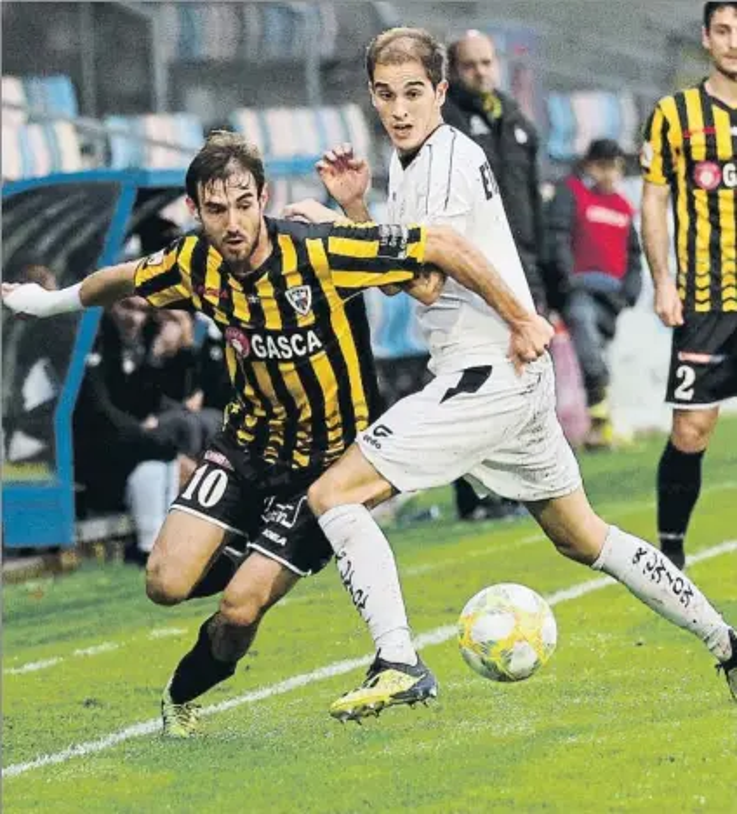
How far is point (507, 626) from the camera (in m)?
12.992
